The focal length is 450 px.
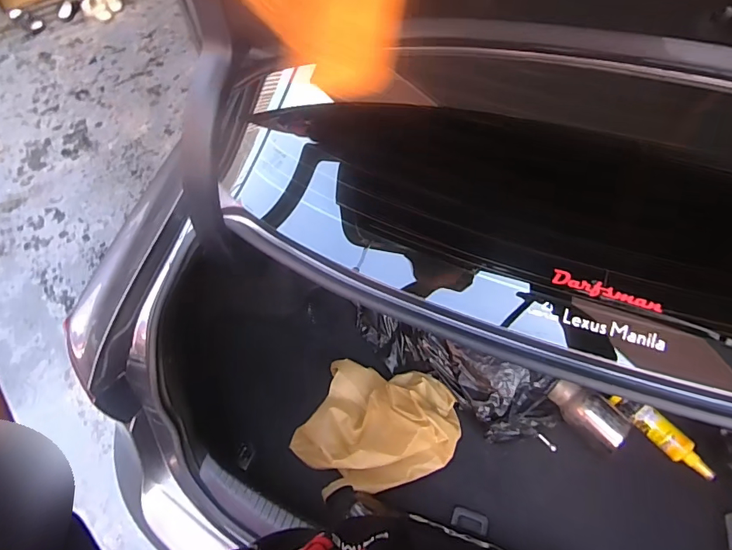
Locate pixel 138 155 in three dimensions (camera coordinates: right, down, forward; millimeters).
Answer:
(-1086, -568, 2161)

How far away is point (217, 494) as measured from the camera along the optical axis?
793 mm

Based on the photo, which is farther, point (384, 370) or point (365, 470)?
point (384, 370)

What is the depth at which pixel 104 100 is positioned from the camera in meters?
2.351

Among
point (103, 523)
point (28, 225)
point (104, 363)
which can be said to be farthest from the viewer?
point (28, 225)

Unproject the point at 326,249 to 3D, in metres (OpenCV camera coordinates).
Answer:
(-0.087, -0.057, 1.011)

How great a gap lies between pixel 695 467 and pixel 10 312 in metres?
2.186

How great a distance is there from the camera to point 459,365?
96.3 cm

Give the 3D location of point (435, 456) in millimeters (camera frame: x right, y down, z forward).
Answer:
(145, 377, 943)

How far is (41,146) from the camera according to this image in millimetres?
2184

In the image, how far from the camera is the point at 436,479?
36.78 inches

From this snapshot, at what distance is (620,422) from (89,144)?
2.428 metres

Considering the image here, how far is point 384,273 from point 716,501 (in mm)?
788

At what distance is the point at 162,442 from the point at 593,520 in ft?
2.787

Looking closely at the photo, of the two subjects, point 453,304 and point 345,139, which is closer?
point 345,139

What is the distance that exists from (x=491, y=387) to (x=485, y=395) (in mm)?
21

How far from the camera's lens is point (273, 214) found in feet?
2.343

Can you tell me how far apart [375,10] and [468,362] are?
835 mm

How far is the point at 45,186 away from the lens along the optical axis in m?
2.073

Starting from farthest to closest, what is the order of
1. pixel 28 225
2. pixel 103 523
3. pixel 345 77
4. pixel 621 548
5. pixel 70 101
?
1. pixel 70 101
2. pixel 28 225
3. pixel 103 523
4. pixel 621 548
5. pixel 345 77

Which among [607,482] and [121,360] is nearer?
[121,360]

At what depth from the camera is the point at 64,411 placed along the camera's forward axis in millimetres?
1483

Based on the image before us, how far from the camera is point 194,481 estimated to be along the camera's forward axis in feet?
2.624
